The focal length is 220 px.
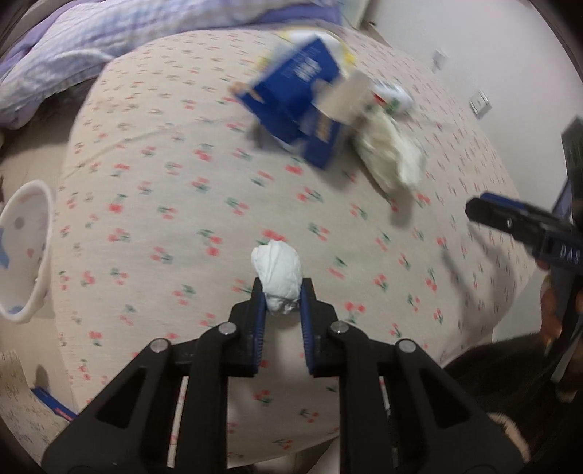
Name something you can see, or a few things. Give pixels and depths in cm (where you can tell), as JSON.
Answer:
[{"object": "white waste bin", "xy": [25, 248]}, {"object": "round table", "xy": [145, 219], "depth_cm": 14.5}, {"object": "white tissue ball", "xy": [278, 275], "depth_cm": 10.4}, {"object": "crumpled cream paper", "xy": [391, 155], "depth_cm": 15.3}]

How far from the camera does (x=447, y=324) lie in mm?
144

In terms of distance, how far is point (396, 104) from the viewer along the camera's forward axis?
0.712 feet

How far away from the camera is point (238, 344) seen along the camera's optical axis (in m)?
0.071

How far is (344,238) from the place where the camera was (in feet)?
0.532

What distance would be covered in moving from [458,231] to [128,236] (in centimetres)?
30.7

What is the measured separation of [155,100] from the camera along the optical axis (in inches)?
7.61

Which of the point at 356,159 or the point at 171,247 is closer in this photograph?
the point at 171,247

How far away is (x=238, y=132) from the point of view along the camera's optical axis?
18.6 cm

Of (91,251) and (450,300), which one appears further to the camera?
(450,300)

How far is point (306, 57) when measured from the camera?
5.74 inches

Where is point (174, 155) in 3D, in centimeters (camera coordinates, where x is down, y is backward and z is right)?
(-6.4, -16.9, -9.3)

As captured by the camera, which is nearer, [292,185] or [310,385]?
[310,385]

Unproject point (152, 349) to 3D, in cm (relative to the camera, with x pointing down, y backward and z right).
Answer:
(4.1, -6.1, -4.5)

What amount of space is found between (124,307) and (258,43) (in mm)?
389

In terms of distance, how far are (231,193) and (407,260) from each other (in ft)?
0.491

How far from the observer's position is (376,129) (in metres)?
0.163

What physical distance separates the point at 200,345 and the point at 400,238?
6.55 inches
